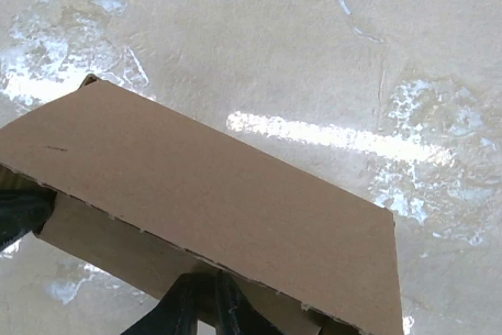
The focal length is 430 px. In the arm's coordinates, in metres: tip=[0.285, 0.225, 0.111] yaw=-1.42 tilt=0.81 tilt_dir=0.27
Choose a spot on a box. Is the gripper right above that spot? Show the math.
Box: at (164, 197)
Going straight down, the gripper lands at: (204, 282)
Error right in the image ≈ -0.005 m
Error up in the image ≈ 0.029 m
Image right, in the arm's axes = (cos(yaw), sin(yaw)) = (cos(-1.42), sin(-1.42)) = (0.150, -0.989)
Image up, in the arm's axes = (-sin(yaw), cos(yaw)) = (0.989, 0.150)
Move = error right * image right + error up * image up = -0.005 * (0.150, -0.989) + 0.029 * (0.989, 0.150) = (0.028, 0.009) m
New position = tip + move = (0.285, 0.225) + (0.028, 0.009) = (0.313, 0.234) m
Length of the move = sqrt(0.028^2 + 0.009^2) = 0.029 m
Lined up (within 0.02 m)? 0.029 >= 0.02, so no
